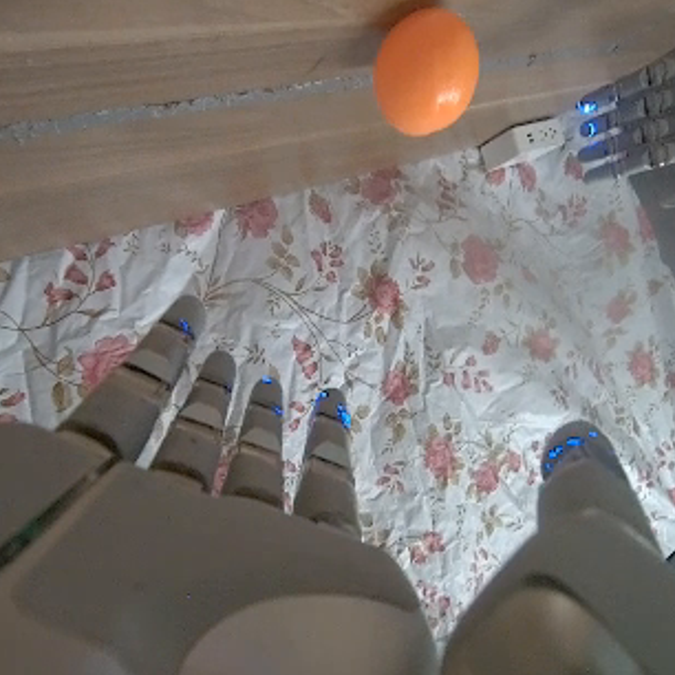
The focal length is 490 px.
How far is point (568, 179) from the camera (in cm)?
95.8
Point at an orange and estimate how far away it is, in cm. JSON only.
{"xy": [426, 58], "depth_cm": 33.0}
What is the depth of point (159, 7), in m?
0.245
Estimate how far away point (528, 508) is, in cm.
80.1
